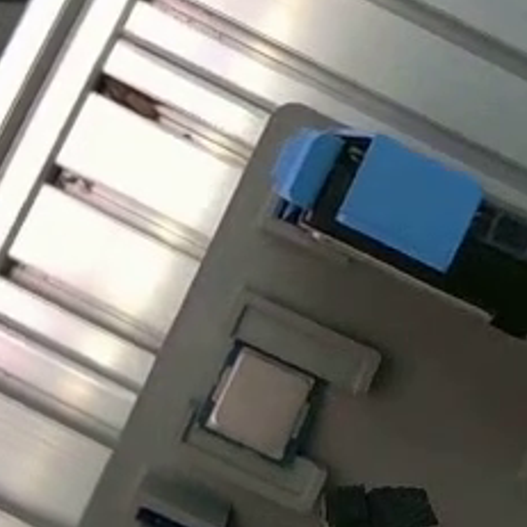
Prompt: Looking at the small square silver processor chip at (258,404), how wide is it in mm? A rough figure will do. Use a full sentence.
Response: The real width of the small square silver processor chip at (258,404) is roughly 33 millimeters.

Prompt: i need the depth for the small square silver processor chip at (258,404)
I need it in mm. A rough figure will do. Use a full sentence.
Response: The distance between the lens and the small square silver processor chip at (258,404) is 330 millimeters.

